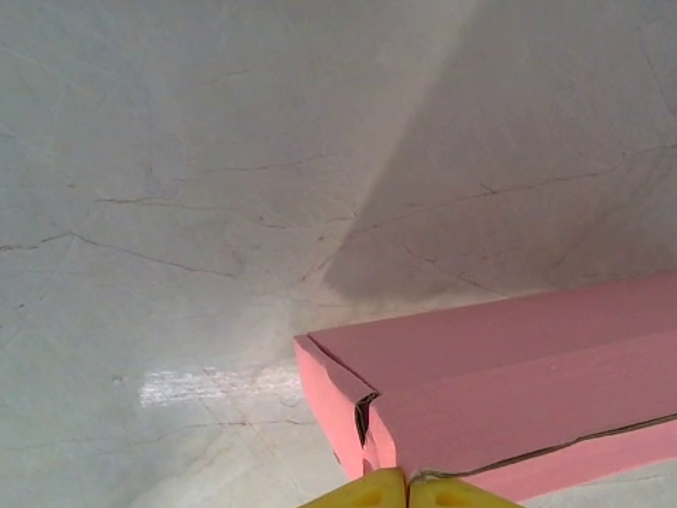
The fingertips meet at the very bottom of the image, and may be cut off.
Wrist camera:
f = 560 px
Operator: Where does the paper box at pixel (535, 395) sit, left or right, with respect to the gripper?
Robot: right
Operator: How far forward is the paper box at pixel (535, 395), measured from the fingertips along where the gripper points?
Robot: approx. 1.1 inches
